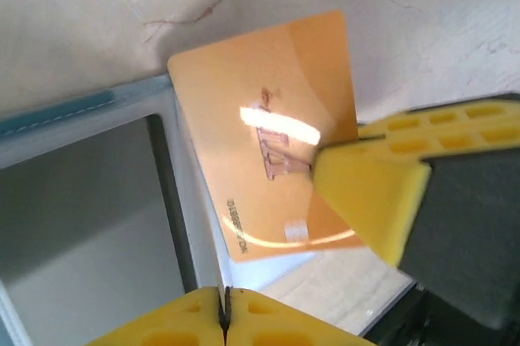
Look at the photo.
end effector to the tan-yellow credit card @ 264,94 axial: 5 centimeters
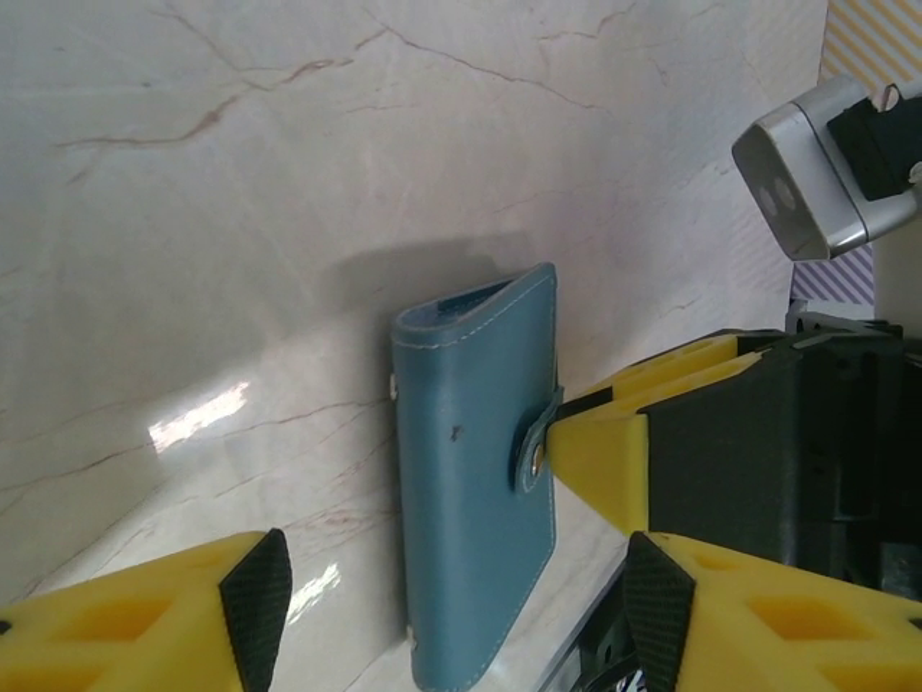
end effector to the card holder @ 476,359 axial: 5 centimeters
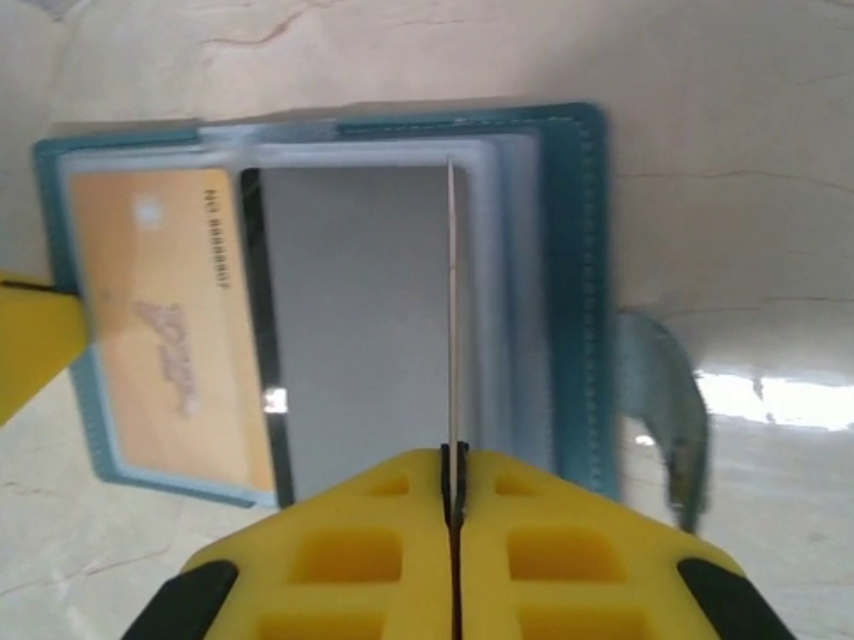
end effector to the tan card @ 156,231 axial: 8 centimeters
